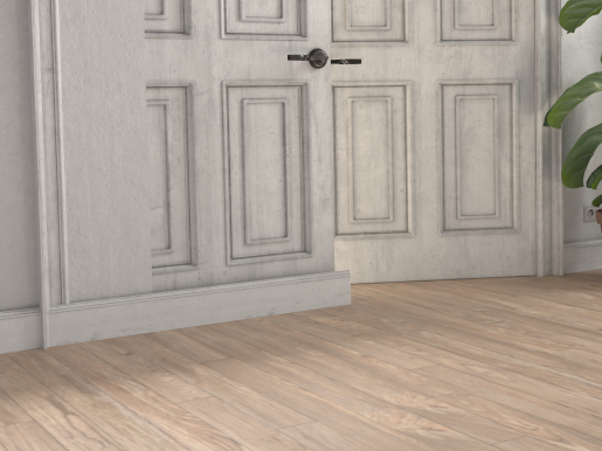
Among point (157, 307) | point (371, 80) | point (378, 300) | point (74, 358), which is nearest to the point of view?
point (74, 358)

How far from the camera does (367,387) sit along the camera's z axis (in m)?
2.98

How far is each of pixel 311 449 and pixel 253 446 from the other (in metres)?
0.14

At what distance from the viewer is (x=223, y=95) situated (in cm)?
387

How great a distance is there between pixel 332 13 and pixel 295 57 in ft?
2.19

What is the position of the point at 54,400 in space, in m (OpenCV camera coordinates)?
(-0.69, 0.48, 2.95)

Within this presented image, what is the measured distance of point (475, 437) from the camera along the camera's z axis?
2518 millimetres

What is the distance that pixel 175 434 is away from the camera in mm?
2620

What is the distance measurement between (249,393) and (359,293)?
59.4 inches

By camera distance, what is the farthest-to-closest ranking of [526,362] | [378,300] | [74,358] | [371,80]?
[371,80] > [378,300] > [74,358] > [526,362]

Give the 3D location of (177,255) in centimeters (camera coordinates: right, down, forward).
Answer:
(-46, 11, 387)

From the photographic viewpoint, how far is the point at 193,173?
385cm

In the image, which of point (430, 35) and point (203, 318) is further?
point (430, 35)

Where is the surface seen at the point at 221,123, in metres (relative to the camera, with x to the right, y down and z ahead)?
(-0.30, -0.38, 3.89)

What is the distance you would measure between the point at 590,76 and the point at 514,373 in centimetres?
176

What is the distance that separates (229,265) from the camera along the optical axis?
3.96 metres

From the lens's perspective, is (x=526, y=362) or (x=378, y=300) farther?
(x=378, y=300)

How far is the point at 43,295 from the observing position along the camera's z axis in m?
3.55

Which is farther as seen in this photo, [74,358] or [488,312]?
[488,312]

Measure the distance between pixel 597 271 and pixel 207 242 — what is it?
76.9 inches

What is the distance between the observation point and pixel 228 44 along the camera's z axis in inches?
152

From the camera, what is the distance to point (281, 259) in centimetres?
406

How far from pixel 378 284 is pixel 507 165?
80 centimetres
